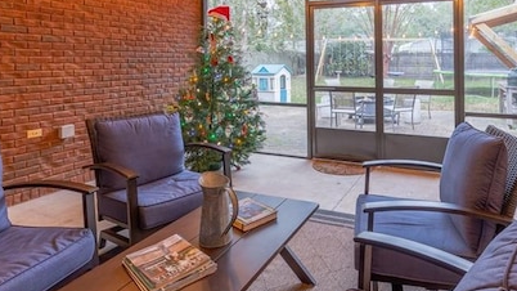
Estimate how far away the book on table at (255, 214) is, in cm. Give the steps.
Edge pixels: (236, 216), (277, 215)
Real size ≈ 21.6 cm
Apparent size = √((277 - 236)² + (216 - 215)²) = 41 px
Focal length ≈ 380 px
Distance = focal length × real size / apparent size = 380 × 21.6 / 41 = 200.2 cm
